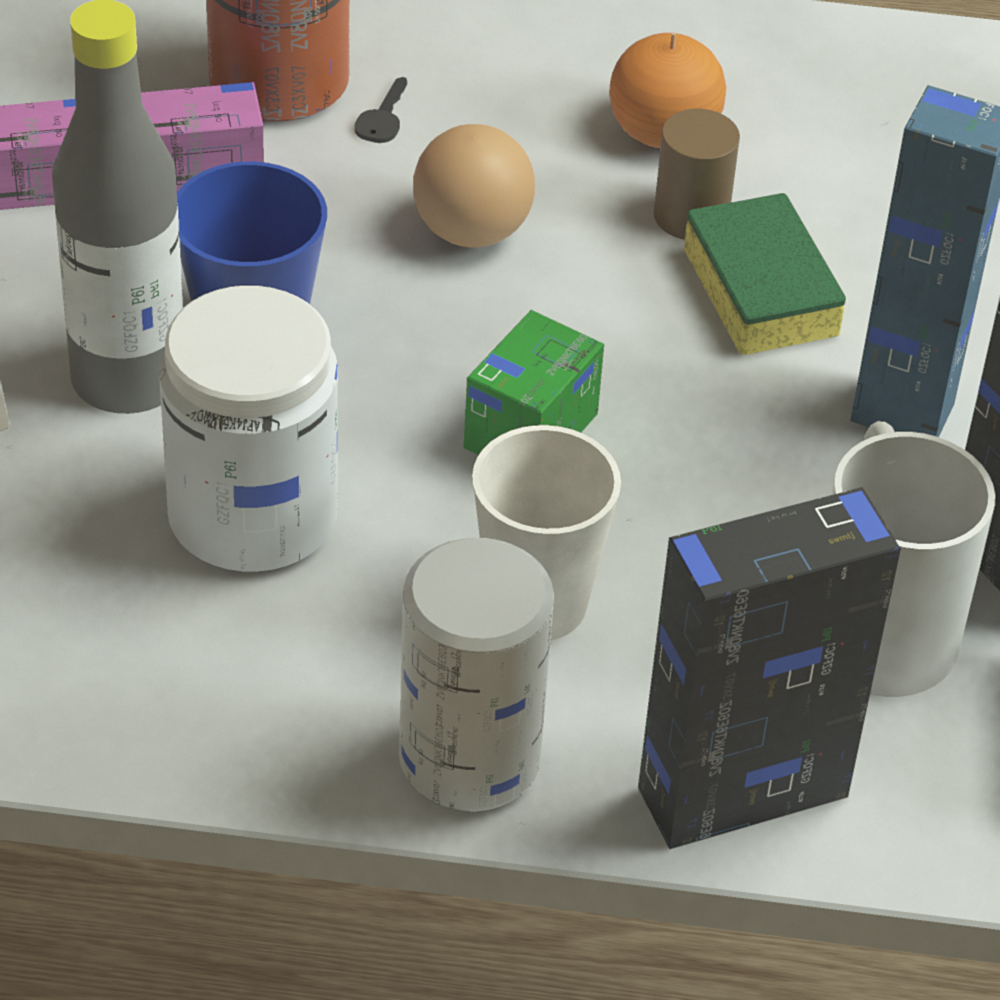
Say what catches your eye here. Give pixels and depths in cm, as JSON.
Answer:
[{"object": "box", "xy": [533, 382], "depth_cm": 146.7}, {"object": "bottle", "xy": [115, 220], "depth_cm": 141.7}]

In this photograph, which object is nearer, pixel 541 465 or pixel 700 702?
pixel 700 702

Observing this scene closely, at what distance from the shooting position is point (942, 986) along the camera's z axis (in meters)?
2.34

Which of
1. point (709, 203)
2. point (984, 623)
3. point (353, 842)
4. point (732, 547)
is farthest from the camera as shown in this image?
point (709, 203)

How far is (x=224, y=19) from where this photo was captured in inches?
64.20

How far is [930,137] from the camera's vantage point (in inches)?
54.46

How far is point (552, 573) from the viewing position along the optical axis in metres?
1.38

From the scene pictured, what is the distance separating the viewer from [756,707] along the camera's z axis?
1.28 m

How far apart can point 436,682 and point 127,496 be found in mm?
261

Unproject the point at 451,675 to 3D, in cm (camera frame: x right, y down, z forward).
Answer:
(-2.1, 7.6, 127.6)

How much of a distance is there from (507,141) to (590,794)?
1.303 ft

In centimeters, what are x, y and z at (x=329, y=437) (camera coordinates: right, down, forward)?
(-8.2, -3.0, 140.4)

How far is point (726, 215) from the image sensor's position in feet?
5.23

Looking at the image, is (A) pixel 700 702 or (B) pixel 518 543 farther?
(B) pixel 518 543

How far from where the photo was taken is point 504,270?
160.0 cm

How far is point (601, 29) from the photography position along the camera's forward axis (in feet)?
5.73

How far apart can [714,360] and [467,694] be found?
1.126 ft

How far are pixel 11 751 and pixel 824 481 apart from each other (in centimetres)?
43.5
